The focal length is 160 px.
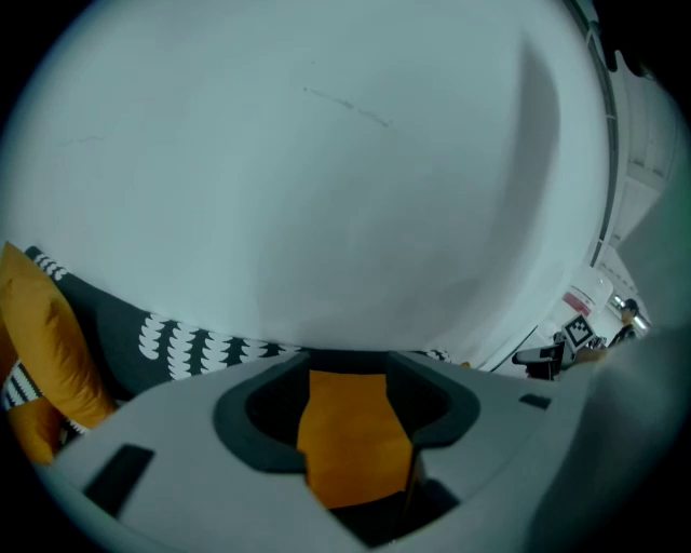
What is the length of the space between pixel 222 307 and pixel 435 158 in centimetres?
36.2

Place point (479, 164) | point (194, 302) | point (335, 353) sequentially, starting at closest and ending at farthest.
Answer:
point (479, 164) < point (194, 302) < point (335, 353)

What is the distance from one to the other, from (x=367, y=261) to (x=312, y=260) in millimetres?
75

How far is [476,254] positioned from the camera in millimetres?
265

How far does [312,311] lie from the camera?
25.2 cm

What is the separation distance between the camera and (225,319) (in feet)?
0.741

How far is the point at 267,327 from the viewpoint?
0.253 m

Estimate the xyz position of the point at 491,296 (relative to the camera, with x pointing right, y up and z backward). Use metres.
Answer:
(0.411, -0.058, -0.370)

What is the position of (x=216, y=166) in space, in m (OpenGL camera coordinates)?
(-0.134, 0.113, -0.123)

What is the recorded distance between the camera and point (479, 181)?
0.187 m

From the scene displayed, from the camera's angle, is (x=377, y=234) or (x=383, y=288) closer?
(x=377, y=234)

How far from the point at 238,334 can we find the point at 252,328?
34 millimetres

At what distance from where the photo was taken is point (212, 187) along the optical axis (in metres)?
0.132

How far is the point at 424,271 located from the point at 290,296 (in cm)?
21.6

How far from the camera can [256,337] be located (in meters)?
0.261

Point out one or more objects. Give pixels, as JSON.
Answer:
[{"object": "orange pillow cloth", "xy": [351, 443]}]

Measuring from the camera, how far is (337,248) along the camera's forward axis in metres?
0.203

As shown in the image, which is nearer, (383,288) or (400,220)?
(400,220)
